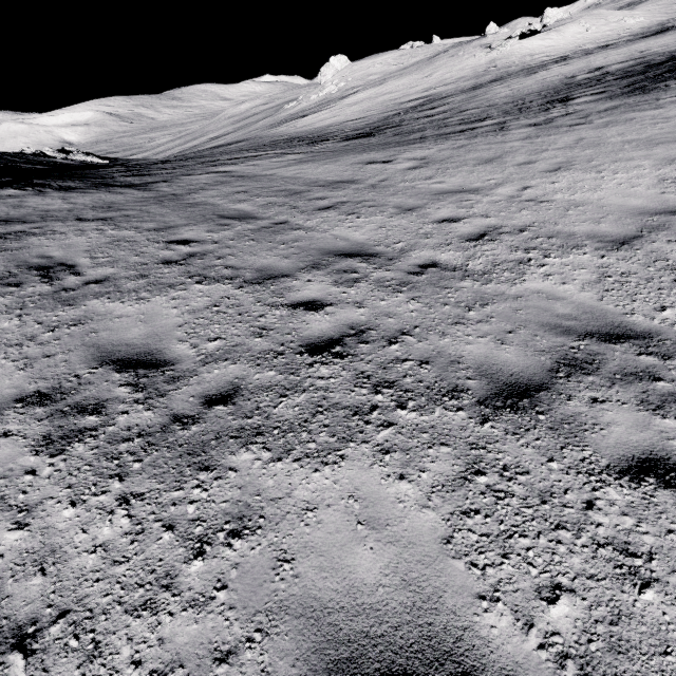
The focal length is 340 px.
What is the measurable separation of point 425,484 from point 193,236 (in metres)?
7.26

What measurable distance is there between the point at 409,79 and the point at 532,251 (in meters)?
40.6

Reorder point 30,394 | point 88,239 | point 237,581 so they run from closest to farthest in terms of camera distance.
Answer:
point 237,581
point 30,394
point 88,239

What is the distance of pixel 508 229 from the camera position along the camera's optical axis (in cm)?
654

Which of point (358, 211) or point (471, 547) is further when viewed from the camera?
point (358, 211)

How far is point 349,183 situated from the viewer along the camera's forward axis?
1084 centimetres

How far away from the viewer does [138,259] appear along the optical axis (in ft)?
22.0

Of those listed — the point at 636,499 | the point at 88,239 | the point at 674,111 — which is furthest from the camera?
the point at 674,111

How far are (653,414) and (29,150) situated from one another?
4179 cm

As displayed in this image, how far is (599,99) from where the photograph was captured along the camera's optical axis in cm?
1316

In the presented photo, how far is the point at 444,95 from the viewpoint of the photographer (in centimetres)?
2739

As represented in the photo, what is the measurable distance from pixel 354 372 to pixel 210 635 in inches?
97.3

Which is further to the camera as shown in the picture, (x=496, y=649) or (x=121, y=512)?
(x=121, y=512)

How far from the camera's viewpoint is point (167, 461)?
305 centimetres

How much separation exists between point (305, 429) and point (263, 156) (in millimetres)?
18832

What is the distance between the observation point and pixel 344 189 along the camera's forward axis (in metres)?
10.2

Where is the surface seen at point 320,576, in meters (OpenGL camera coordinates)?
(-0.12, -1.62, -2.29)

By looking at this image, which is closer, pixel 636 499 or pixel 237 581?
pixel 237 581

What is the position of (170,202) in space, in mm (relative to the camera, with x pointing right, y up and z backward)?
(-5340, 4329, -10781)

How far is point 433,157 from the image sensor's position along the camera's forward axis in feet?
38.0

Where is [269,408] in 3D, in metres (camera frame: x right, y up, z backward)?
(-0.70, -0.72, -3.48)

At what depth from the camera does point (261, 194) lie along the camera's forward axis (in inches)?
423

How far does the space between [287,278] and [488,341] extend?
3323mm
